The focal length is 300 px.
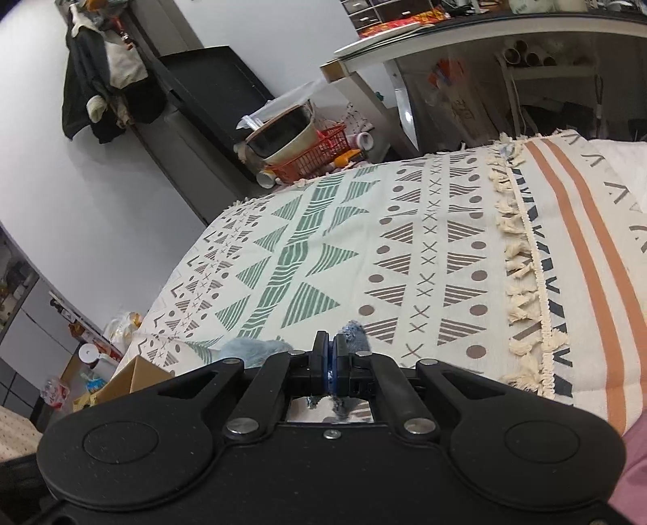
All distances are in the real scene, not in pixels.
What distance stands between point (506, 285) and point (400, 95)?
776 millimetres

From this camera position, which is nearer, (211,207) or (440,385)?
(440,385)

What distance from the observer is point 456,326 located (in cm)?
26.8

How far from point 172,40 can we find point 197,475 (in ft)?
4.78

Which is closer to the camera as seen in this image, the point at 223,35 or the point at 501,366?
the point at 501,366

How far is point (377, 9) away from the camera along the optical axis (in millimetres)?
553

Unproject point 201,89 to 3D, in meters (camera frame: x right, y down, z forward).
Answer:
(-0.392, -0.531, 0.732)

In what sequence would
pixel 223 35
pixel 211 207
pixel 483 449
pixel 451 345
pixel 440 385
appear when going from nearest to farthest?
pixel 483 449 → pixel 440 385 → pixel 451 345 → pixel 223 35 → pixel 211 207

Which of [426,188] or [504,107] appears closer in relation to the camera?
[426,188]

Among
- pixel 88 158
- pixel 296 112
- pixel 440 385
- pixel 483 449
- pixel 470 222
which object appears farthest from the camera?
pixel 88 158

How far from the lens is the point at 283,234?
54.8 cm

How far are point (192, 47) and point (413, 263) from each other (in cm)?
123.9

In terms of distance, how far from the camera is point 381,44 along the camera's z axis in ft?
1.31

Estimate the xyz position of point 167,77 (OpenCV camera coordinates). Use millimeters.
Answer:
(-488, -559, 666)

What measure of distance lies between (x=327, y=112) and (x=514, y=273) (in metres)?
0.89

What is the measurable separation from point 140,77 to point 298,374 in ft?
4.76

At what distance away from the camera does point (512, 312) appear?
0.772ft

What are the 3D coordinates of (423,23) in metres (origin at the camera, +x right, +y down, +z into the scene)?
(0.203, -0.535, 0.482)

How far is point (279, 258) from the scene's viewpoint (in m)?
0.50

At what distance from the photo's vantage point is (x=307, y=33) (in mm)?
775

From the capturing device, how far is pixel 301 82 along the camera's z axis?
930 millimetres

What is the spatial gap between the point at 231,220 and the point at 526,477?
0.76 metres

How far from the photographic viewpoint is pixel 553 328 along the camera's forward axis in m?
0.20
